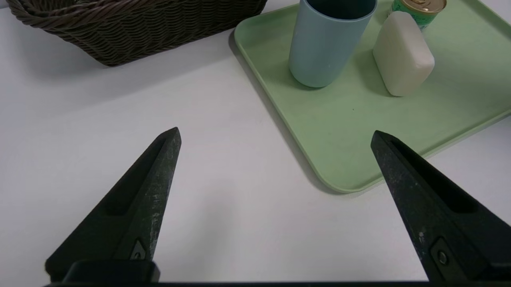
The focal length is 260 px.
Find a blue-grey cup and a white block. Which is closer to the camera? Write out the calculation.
Blue-grey cup: pixel (332, 20), depth ≈ 22.3 cm
White block: pixel (403, 56), depth ≈ 28.1 cm
Compare the depths: 22.3 < 28.1
Answer: blue-grey cup
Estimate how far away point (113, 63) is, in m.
0.32
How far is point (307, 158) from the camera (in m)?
0.27
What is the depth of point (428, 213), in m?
0.08
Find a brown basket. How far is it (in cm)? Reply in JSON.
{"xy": [123, 30], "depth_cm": 26.9}
